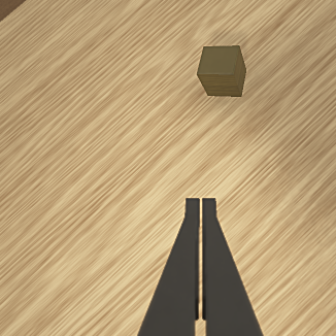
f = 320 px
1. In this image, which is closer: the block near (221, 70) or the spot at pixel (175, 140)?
block near (221, 70)
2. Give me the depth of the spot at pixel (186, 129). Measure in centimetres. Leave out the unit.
29.8
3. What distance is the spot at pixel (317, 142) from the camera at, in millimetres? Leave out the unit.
246
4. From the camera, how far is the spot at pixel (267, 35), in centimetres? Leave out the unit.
29.6
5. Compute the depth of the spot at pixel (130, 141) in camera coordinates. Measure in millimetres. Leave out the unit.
317
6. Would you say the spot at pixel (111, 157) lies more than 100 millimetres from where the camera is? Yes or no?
Yes
